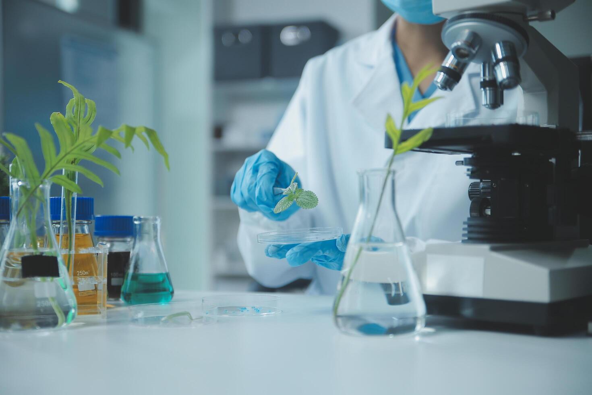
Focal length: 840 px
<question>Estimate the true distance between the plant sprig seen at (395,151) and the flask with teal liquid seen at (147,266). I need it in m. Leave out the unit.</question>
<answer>0.371</answer>
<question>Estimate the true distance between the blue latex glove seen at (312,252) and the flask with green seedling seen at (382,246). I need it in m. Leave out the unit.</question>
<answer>0.185</answer>
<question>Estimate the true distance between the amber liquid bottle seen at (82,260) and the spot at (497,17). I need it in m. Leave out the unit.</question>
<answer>0.523</answer>
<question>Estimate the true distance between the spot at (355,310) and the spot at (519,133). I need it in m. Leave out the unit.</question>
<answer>0.239</answer>
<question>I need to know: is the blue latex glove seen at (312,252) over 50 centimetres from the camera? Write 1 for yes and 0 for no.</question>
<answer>1</answer>
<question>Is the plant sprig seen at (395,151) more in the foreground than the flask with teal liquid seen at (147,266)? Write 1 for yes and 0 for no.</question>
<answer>1</answer>
